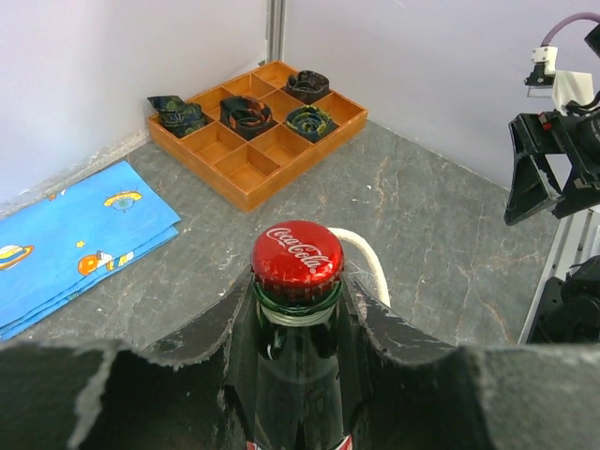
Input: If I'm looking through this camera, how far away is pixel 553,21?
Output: It's about 56.8 cm away.
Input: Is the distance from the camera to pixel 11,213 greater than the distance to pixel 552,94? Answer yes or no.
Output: yes
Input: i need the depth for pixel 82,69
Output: Its depth is about 54.0 cm.
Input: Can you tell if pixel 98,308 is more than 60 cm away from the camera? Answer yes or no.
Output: no
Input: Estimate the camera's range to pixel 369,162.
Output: The camera is 72.4 cm from pixel 369,162.
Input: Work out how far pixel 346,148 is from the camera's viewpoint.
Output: The depth is 74.3 cm.
